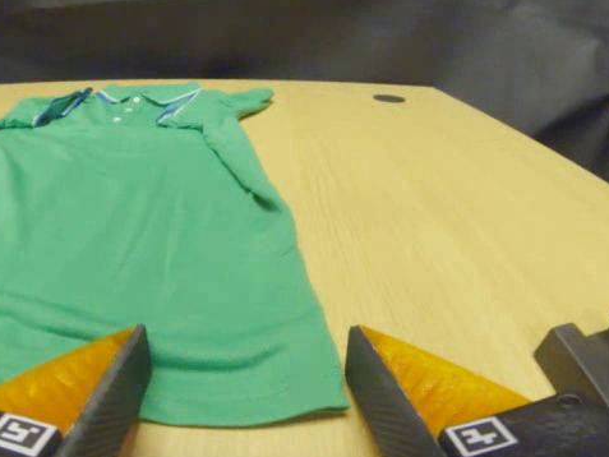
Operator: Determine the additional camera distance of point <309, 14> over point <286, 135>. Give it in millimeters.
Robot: ~232 mm.
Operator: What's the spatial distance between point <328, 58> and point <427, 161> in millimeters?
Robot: ~454 mm.
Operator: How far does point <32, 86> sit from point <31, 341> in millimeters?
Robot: ~782 mm.
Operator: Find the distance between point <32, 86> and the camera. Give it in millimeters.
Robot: ~673 mm.
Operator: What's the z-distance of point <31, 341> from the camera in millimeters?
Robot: ~162 mm.
